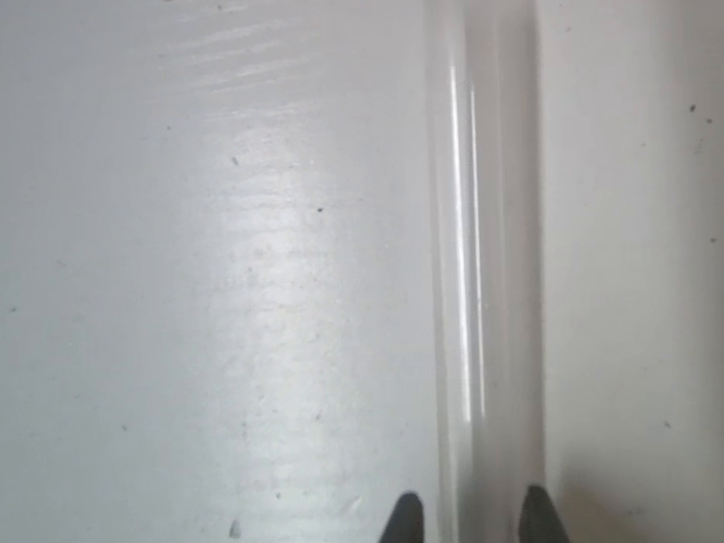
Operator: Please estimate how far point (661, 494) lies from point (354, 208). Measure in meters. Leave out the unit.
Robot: 0.084
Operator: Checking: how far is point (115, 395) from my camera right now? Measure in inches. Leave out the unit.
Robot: 5.1
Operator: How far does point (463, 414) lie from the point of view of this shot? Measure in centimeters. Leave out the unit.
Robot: 10.7
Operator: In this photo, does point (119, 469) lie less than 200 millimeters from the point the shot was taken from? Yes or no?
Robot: Yes
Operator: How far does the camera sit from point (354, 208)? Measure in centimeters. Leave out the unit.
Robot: 11.7
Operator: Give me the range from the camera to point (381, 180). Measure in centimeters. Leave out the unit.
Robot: 11.6
